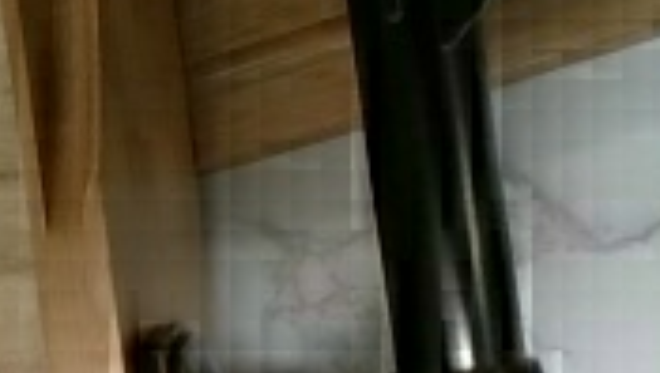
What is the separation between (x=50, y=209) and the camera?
186mm

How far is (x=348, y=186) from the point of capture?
285mm

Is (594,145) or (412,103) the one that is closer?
(412,103)

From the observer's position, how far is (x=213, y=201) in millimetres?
284

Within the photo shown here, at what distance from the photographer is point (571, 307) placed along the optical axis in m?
0.283

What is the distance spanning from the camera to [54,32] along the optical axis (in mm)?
189

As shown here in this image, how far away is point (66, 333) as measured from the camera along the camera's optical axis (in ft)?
0.607

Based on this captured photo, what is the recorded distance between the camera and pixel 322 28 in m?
0.274

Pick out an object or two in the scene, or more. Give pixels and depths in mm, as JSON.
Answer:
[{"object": "handle", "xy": [462, 344], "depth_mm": 205}]

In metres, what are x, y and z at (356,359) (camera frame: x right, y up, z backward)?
(0.006, -0.042, -0.284)

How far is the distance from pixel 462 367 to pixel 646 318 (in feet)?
0.305

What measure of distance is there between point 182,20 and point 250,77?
0.069ft

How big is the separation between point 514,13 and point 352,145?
0.158 ft

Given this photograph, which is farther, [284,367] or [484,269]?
[284,367]

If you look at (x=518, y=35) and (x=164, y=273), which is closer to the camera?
(x=164, y=273)

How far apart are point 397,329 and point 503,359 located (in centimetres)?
1.9

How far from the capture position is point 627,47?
284mm

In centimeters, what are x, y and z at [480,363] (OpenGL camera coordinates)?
(2.6, -3.1, -20.4)
